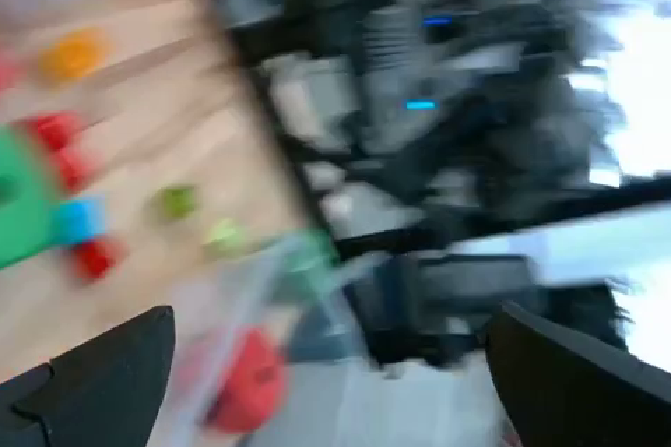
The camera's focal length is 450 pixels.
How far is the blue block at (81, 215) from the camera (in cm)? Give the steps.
Physical size: about 3.4 cm
Opposite edges: (81, 199), (81, 242)
Apparent size = 242 - 199 = 43 px
Distance from the camera = focal length * physical size / apparent size = 450 * 3.4 / 43 = 35.6 cm
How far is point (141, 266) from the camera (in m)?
0.44
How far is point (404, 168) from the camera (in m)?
0.47
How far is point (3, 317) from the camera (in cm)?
31.9
